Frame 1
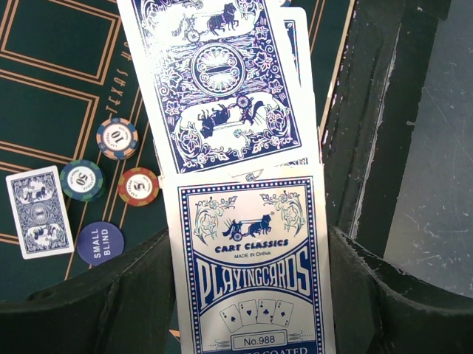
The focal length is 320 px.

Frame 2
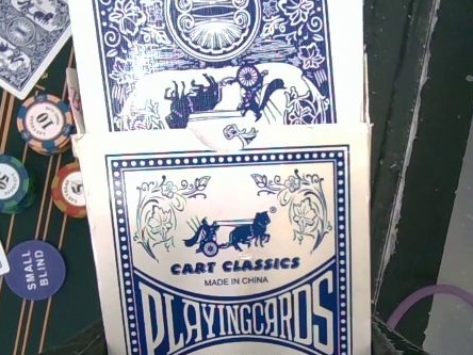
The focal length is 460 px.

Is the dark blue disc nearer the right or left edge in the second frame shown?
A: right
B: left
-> B
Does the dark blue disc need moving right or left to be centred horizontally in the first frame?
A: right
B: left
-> A
